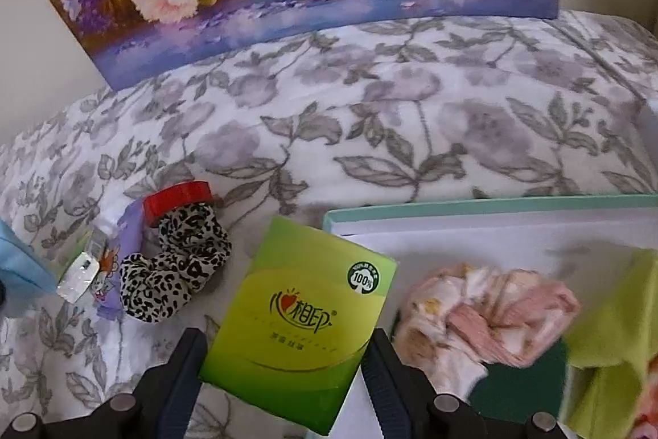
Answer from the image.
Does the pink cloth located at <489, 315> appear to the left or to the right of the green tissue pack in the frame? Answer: Right
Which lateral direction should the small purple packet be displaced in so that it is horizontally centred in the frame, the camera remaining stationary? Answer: Right
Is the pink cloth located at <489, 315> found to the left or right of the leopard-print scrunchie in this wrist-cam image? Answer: Right
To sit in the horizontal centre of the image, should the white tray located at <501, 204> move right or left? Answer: Left
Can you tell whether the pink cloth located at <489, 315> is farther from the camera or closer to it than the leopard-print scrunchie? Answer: Closer
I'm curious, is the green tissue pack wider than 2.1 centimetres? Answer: Yes
